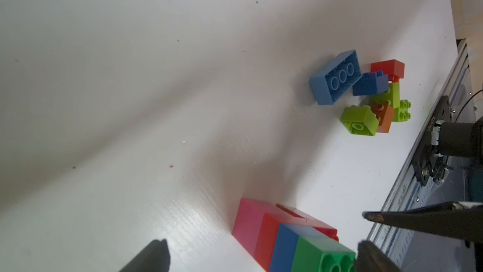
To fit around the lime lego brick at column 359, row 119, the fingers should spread 4.4 centimetres.
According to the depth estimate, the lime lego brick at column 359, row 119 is 25.8 centimetres from the camera.
